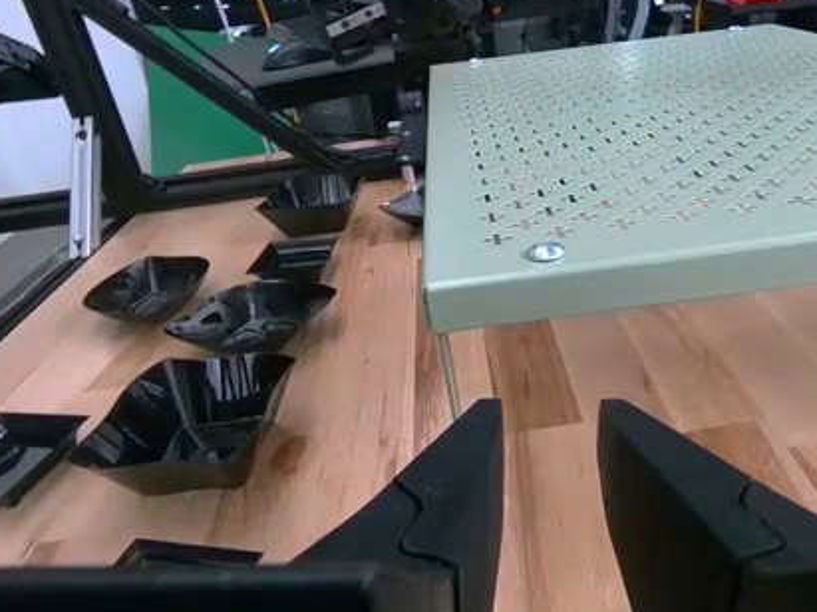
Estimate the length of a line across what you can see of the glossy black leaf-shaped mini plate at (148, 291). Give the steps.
True size ≈ 8.4 cm
Edges: (92, 290), (197, 290)
Size in the image = 197 - 92 = 105 px
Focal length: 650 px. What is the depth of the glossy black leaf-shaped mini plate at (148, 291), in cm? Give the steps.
Distance from the camera = focal length × true size / size in the image = 650 × 8.4 / 105 = 52.0 cm
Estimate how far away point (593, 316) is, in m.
0.41
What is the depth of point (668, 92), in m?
0.29
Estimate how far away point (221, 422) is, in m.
0.35
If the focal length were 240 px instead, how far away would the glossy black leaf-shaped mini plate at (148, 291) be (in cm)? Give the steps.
Distance from the camera = focal length × true size / size in the image = 240 × 8.4 / 105 = 19.2 cm
